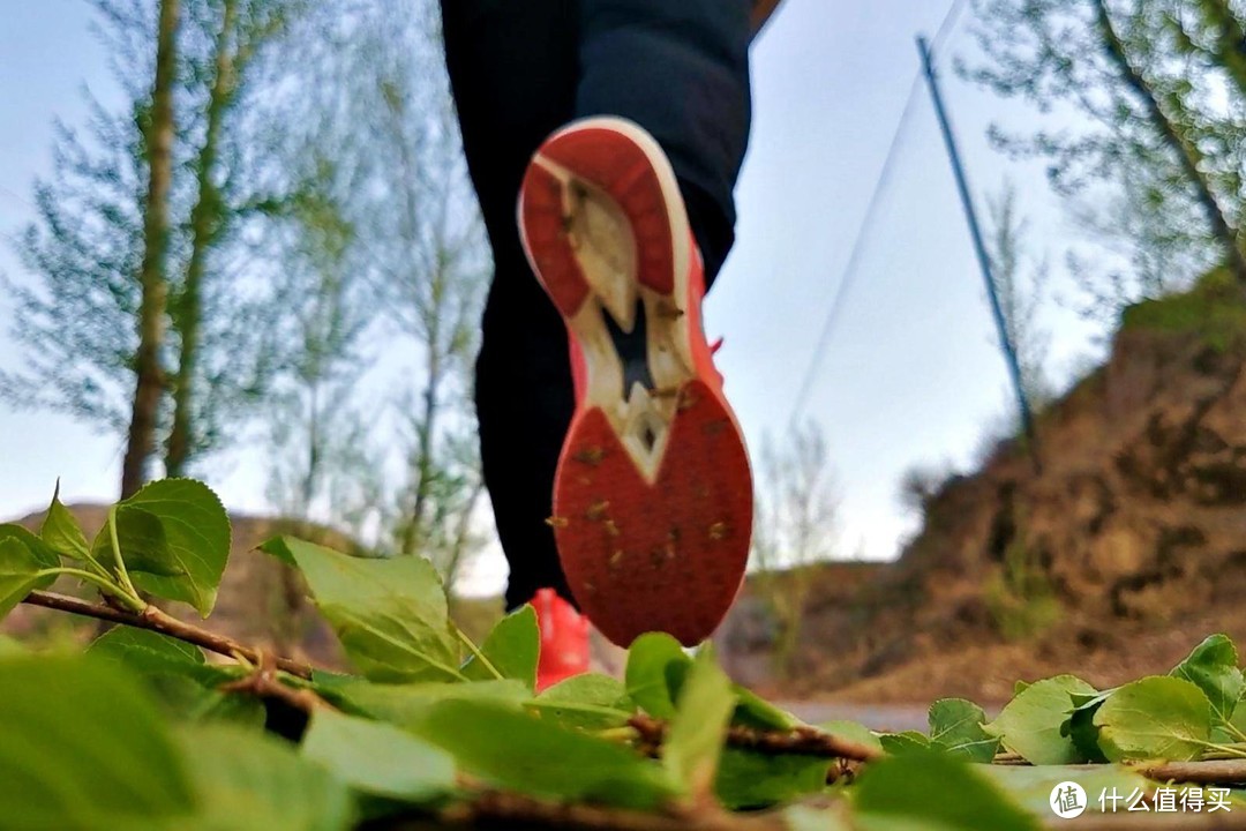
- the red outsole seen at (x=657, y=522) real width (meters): 0.108
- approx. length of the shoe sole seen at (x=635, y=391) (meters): 0.294
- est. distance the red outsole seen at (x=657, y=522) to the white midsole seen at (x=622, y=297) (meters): 0.135
